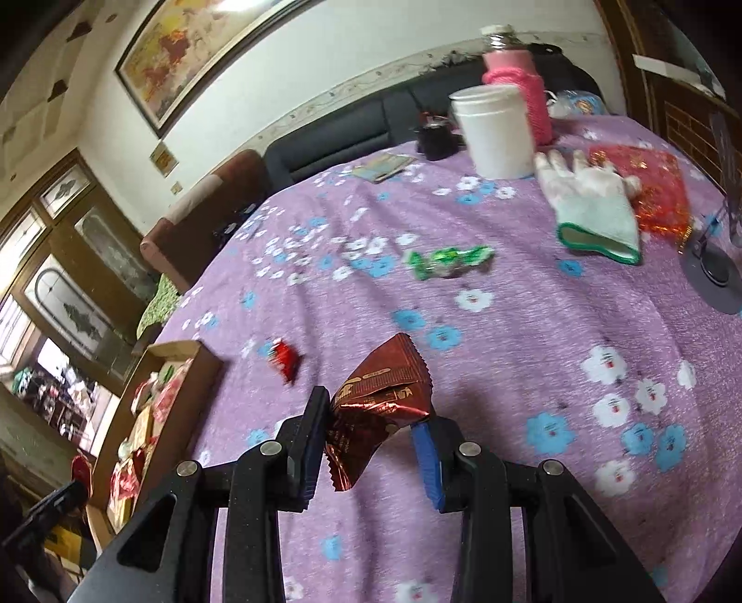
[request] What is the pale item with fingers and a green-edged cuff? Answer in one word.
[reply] Glove
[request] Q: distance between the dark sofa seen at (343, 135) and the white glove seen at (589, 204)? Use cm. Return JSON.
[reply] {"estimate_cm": 138}
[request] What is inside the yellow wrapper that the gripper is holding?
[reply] The wrapper in the gripper is dark red, not yellow, and its contents can't be seen.
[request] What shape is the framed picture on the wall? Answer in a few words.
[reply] A rectangle
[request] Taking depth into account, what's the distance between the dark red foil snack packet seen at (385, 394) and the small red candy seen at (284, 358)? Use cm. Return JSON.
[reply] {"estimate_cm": 14}
